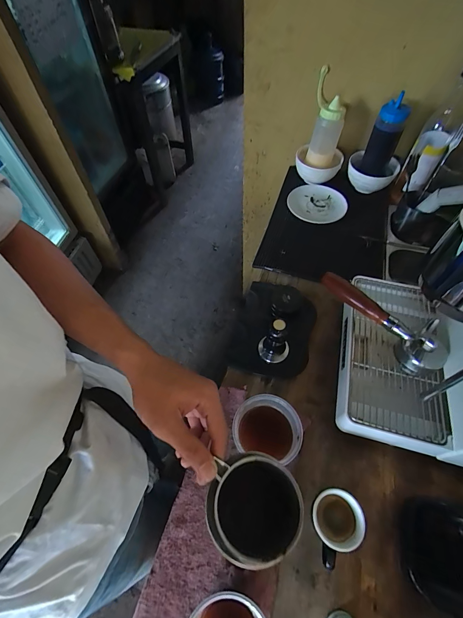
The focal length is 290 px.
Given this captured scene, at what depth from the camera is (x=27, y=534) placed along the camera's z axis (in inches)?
9.82

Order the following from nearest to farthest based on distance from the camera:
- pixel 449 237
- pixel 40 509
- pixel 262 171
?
pixel 40 509 → pixel 449 237 → pixel 262 171

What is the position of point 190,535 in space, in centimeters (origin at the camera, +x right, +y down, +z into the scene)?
(-5.6, 31.0, 40.0)

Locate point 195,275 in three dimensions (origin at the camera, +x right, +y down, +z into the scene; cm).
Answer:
(-20.1, -18.7, 163.9)

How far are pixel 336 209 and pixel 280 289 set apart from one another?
12.93 inches

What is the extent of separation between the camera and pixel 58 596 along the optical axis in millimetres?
272

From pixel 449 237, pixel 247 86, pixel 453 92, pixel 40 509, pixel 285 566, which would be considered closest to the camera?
pixel 40 509

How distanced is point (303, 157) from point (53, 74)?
3.873 feet

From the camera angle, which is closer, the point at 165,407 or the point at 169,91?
the point at 165,407

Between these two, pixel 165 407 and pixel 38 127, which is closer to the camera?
pixel 165 407

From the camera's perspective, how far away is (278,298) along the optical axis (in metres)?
0.583

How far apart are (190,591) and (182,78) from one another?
2.381m

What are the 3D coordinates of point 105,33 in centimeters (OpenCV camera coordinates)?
(-55.0, -120.0, 127.6)

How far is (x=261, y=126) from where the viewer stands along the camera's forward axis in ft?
2.744

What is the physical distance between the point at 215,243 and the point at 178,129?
108.7 centimetres

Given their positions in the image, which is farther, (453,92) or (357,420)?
(453,92)

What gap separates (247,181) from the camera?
102.4 cm

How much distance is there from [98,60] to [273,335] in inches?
60.21

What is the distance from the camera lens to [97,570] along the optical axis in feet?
1.019

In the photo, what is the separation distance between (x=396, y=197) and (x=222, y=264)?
1.023 m

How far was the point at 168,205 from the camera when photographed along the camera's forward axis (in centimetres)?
198.5

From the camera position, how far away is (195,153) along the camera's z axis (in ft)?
7.262

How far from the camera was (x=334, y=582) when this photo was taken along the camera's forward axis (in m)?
0.377
